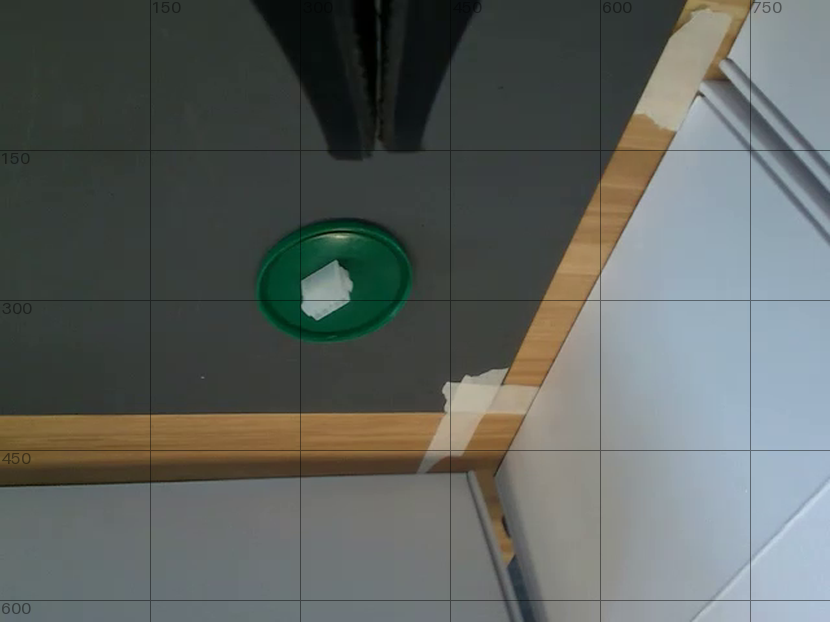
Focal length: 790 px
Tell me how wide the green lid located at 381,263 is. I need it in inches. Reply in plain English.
The true width of the green lid located at 381,263 is 3.4 inches.
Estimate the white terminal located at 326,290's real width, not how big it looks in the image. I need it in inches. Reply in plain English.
The width of the white terminal located at 326,290 is 1.2 inches.
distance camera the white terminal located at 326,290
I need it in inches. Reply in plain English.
The scene depth at the white terminal located at 326,290 is 16.7 inches.
